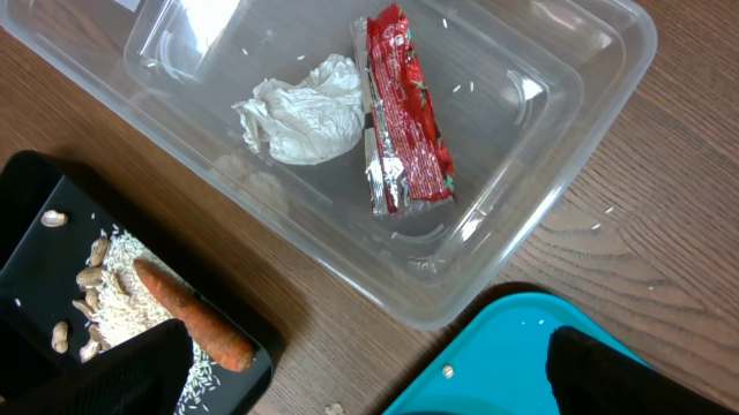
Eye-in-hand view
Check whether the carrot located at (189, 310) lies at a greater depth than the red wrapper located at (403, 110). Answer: yes
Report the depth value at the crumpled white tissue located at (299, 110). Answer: approx. 0.247 m
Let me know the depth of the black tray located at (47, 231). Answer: approx. 0.331 m
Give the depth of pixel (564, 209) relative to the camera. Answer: approx. 0.278 m
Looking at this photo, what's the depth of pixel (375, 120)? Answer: approx. 0.241 m
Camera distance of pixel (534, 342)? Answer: approx. 0.284 m
